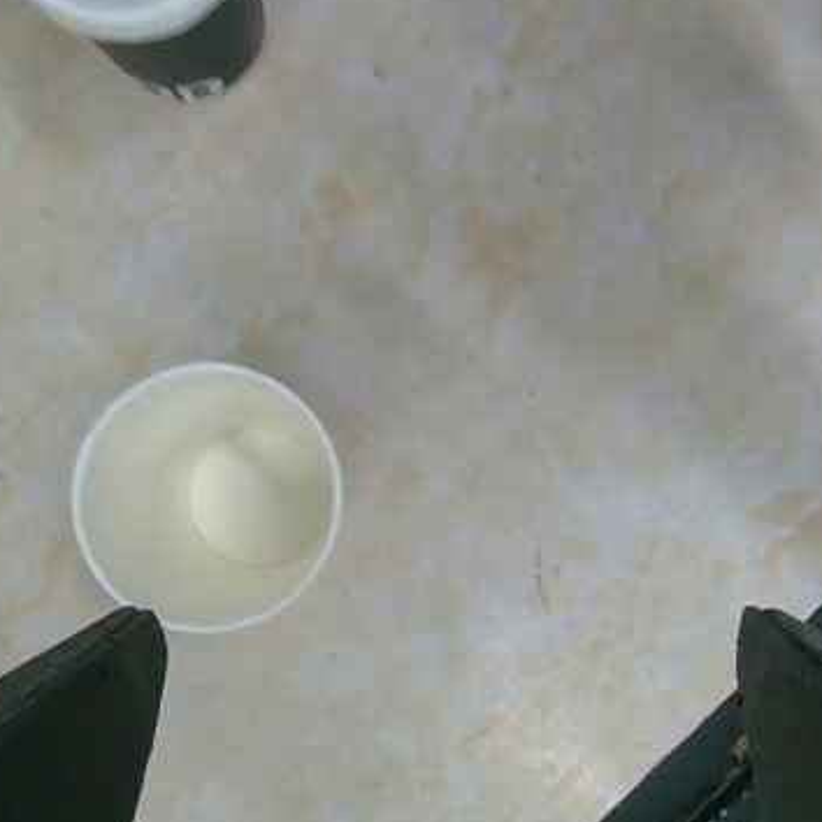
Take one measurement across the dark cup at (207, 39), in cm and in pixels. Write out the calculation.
Real size ≈ 5.7 cm
Endpoints: (138, 78), (264, 9)
Size in pixels = √((264 - 138)² + (78 - 9)²) = 144 px
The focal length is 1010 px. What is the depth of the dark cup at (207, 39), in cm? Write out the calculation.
Depth = focal length · real size / size in pixels = 1010 · 5.7 / 144 = 40.0 cm
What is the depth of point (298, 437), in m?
0.43
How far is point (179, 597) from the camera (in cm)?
36.6
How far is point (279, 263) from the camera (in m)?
0.44
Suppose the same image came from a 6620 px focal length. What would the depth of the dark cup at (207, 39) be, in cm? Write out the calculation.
Depth = focal length · real size / size in pixels = 6620 · 5.7 / 144 = 262.0 cm
